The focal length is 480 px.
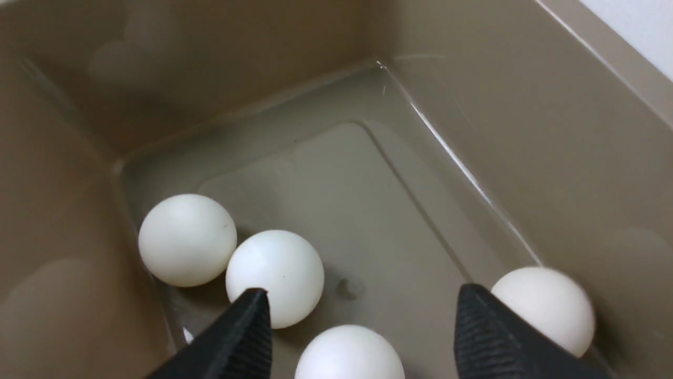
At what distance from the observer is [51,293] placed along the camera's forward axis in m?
0.160

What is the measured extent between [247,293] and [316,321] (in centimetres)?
10.7

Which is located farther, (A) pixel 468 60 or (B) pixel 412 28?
(B) pixel 412 28

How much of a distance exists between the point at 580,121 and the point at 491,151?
0.054m

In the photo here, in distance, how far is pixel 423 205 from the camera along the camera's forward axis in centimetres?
23.8

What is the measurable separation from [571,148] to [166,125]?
0.625 feet

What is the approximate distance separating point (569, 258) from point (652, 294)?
0.036 metres

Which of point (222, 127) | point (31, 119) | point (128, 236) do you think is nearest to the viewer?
point (31, 119)

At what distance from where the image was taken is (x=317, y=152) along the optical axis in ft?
0.834

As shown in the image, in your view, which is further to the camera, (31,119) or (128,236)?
(128,236)

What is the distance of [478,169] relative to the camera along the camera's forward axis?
24.0 centimetres

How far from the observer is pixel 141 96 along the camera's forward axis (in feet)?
0.754

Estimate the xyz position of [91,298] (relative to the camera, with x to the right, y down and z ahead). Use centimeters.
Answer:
(-9.5, 3.8, 17.9)

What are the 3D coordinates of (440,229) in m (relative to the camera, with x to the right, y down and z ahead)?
(0.046, 0.015, 0.231)

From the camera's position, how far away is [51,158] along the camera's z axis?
0.202m

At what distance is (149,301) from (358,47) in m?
0.171

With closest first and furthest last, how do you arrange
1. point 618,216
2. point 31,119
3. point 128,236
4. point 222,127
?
point 618,216, point 31,119, point 128,236, point 222,127

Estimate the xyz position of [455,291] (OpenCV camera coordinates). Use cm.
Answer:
(5.0, 4.3, 21.7)

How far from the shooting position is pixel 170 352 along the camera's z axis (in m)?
0.205

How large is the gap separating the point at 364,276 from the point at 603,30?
0.136 m

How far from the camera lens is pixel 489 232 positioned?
23.0 cm

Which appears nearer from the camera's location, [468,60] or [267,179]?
[468,60]

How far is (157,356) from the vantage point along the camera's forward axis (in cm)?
19.8
